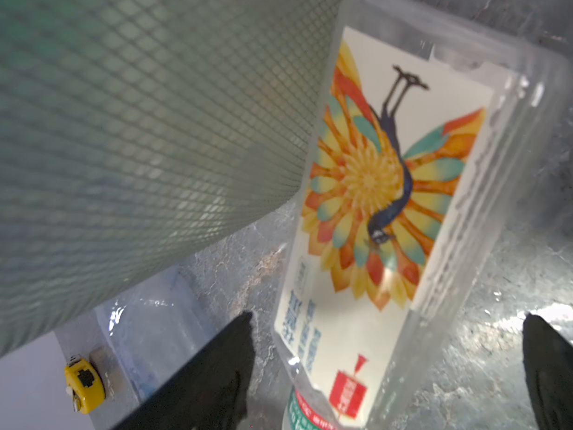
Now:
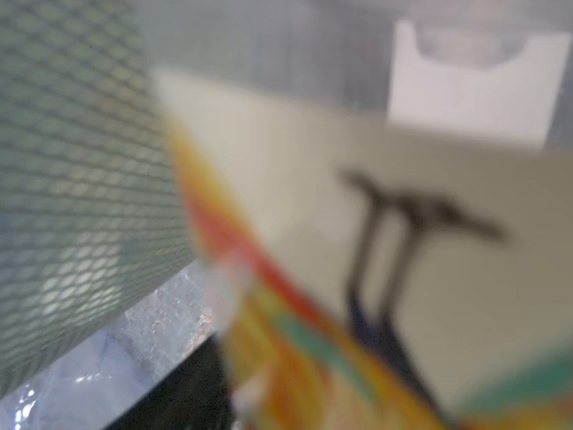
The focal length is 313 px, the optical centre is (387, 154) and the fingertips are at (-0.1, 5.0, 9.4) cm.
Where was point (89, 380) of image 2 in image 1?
[157, 304]
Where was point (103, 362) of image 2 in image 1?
[171, 290]
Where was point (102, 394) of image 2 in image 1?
[167, 316]
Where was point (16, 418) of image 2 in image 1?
[111, 317]
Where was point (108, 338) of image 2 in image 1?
[177, 273]
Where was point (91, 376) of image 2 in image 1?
[158, 301]
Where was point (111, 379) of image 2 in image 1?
[174, 306]
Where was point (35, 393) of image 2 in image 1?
[123, 303]
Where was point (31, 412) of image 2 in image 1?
[121, 315]
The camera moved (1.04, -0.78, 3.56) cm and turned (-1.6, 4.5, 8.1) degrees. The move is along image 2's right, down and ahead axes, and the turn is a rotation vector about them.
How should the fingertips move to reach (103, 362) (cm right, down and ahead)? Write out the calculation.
Same point in image 1: (171, 290)
Lens distortion: small
Without the rotation = (171, 290) rotated by (1.6, -4.5, -8.1) degrees = (158, 319)
Parallax in x = 158 - 103 = 55 px
Pixels from centre = 158 - 387 = -229 px
Depth = (focal length × move right - pixels from centre × move ahead) / parallax = (313 × 1.04 - (-229) × 3.56) / 55 = (325.52 - (-815.24)) / 55 = 1140.76 / 55 = 20.7 cm
Right of the camera ≈ -18.9 cm
Down from the camera ≈ 12.9 cm
From the fingertips = (right, down, depth) - fingertips = (-18.9, 12.9, 20.7) - (-0.1, 5.0, 9.4) = (-18.8, 7.9, 11.3) cm
Between the fingers? no
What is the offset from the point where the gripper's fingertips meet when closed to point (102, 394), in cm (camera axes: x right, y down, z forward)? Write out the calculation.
Same point in image 1: (167, 316)
Lens distortion: small
Without the rotation = (167, 316) rotated by (1.6, -4.5, -8.1) degrees = (158, 346)
Parallax in x = 158 - 102 = 56 px
Pixels from centre = 158 - 387 = -229 px
Depth = (focal length × move right - pixels from centre × move ahead) / parallax = (313 × 1.04 - (-229) × 3.56) / 56 = (325.52 - (-815.24)) / 56 = 1140.76 / 56 = 20.4 cm
Right of the camera ≈ -18.7 cm
Down from the camera ≈ 14.7 cm
From the fingertips = (right, down, depth) - fingertips = (-18.7, 14.7, 20.4) - (-0.1, 5.0, 9.4) = (-18.6, 9.7, 11.0) cm
Between the fingers? no
